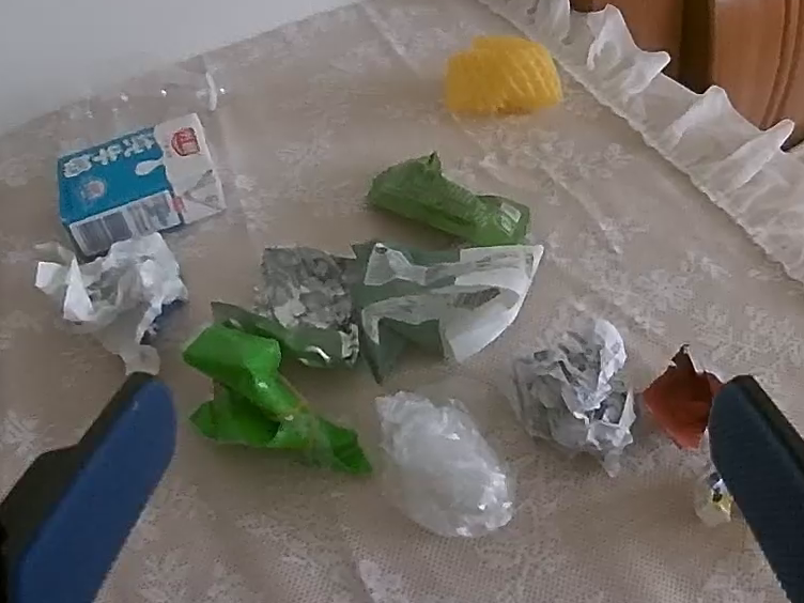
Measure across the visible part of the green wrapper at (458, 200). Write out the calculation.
True size ≈ 9.9 cm
Edges: (381, 172), (528, 226)
Size in the image = √((528 − 381)² + (226 − 172)²) = 157 px
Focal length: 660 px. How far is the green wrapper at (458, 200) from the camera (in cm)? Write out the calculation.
Distance = focal length × true size ÷ size in the image = 660 × 9.9 ÷ 157 = 41.6 cm
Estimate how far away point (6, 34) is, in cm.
43.1
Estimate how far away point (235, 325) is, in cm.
30.9
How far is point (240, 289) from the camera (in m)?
0.37
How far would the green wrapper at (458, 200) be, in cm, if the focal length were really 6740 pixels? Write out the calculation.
Distance = focal length × true size ÷ size in the image = 6740 × 9.9 ÷ 157 = 425.0 cm
